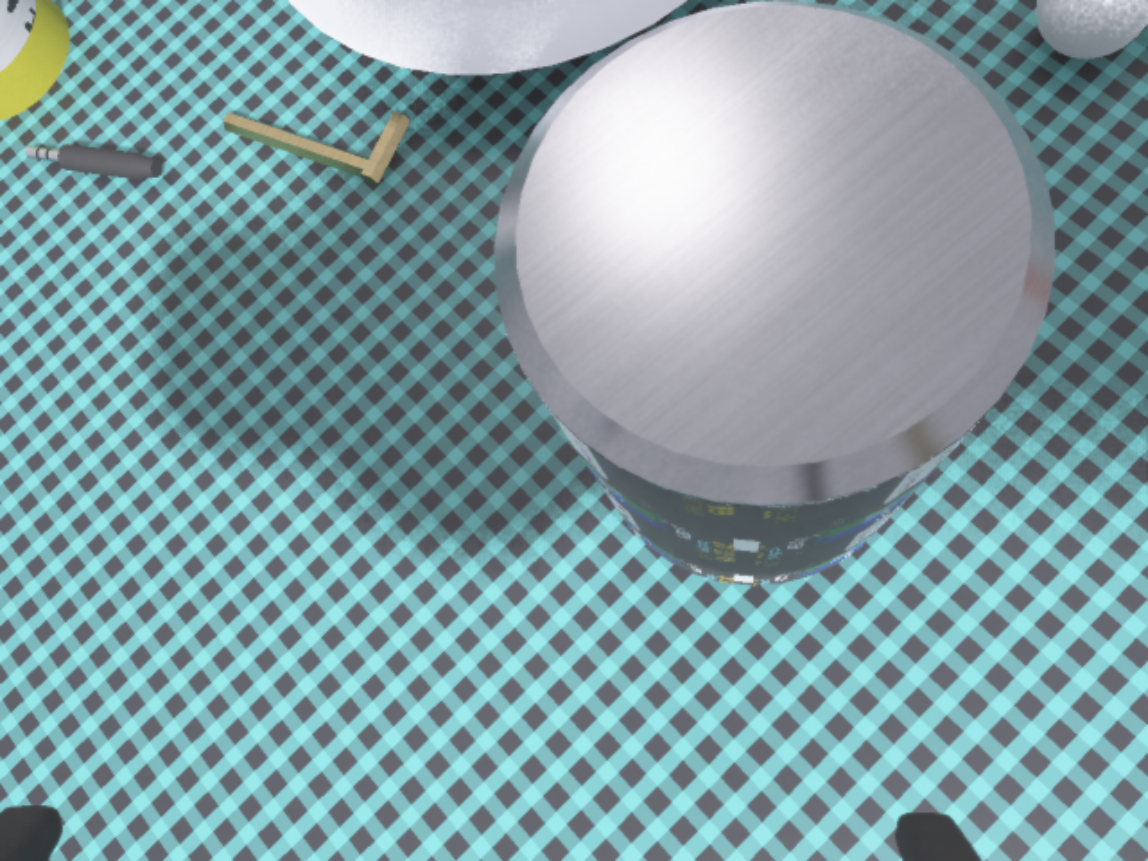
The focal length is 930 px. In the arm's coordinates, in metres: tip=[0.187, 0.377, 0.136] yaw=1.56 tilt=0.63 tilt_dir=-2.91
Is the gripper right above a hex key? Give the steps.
Hex key: at (323, 151)
Where the gripper would land if lowered vertically: (608, 752)
Gap right in the image ≈ -0.080 m
Gap up in the image ≈ 0.158 m
Image right, in the arm's axes = (cos(yaw), sin(yaw)) = (cos(1.56), sin(1.56)) = (0.011, 1.000)
Image up, in the arm's axes = (-sin(yaw), cos(yaw)) = (-1.000, 0.011)
Move = gap right · image right + gap up · image up = -0.080 · (0.011, 1.000) + 0.158 · (-1.000, 0.011) = (-0.159, -0.078) m
Goal = tip + move = (0.187, 0.377) + (-0.159, -0.078) = (0.028, 0.299) m
Distance to move = √((-0.159)² + (-0.078)²) = 0.177 m
Lined up (within 0.02 m)? 0.177 ≥ 0.02, so no
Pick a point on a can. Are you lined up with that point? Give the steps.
Can: at (772, 277)
Where the gripper would land if lowered vertically: (608, 752)
Gap right in the image ≈ 0.035 m
Gap up in the image ≈ 0.065 m
Image right, in the arm's axes = (cos(yaw), sin(yaw)) = (cos(1.56), sin(1.56)) = (0.011, 1.000)
Image up, in the arm's axes = (-sin(yaw), cos(yaw)) = (-1.000, 0.011)
Move = gap right · image right + gap up · image up = 0.035 · (0.011, 1.000) + 0.065 · (-1.000, 0.011) = (-0.065, 0.036) m
Goal = tip + move = (0.187, 0.377) + (-0.065, 0.036) = (0.122, 0.413) m
Distance to move = √((-0.065)² + 0.036²) = 0.074 m
Lined up (within 0.02 m)? 0.074 ≥ 0.02, so no
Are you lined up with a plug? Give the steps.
Plug: at (99, 160)
Where the gripper would land if lowered vertically: (608, 752)
Gap right in the image ≈ -0.149 m
Gap up in the image ≈ 0.160 m
Image right, in the arm's axes = (cos(yaw), sin(yaw)) = (cos(1.56), sin(1.56)) = (0.011, 1.000)
Image up, in the arm's axes = (-sin(yaw), cos(yaw)) = (-1.000, 0.011)
Move = gap right · image right + gap up · image up = -0.149 · (0.011, 1.000) + 0.160 · (-1.000, 0.011) = (-0.162, -0.147) m
Goal = tip + move = (0.187, 0.377) + (-0.162, -0.147) = (0.025, 0.230) m
Distance to move = √((-0.162)² + (-0.147)²) = 0.219 m
Lined up (within 0.02 m)? 0.219 ≥ 0.02, so no
